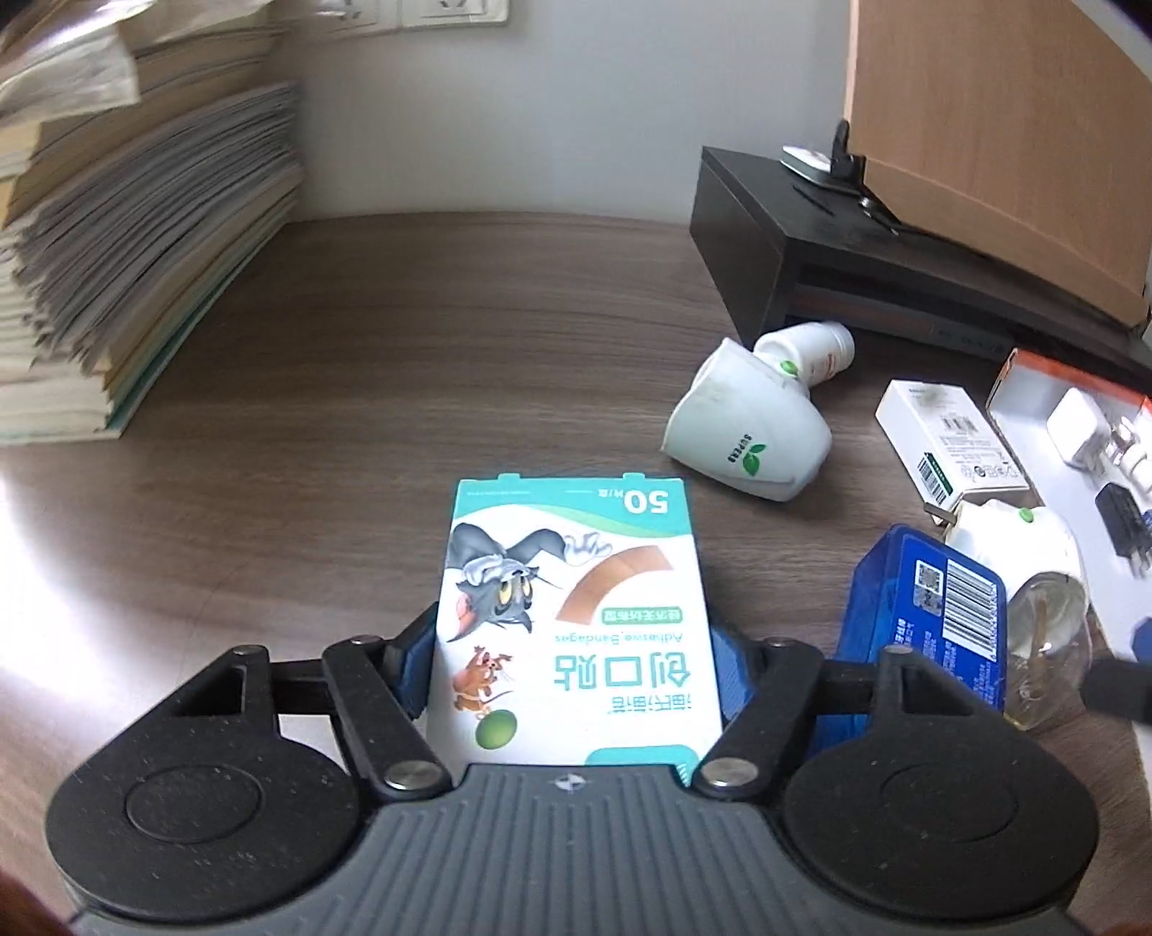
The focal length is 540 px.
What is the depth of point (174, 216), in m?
0.22
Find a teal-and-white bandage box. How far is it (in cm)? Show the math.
Pixel: (573, 620)
Endpoints: (437, 625), (708, 629)
Size in the image = √((708 − 437)² + (629 − 625)²) = 271 px
Real size ≈ 6.6 cm
Distance = focal length × real size / size in the image = 540 × 6.6 / 271 = 13.2 cm
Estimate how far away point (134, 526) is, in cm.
17.8
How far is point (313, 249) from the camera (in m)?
0.35
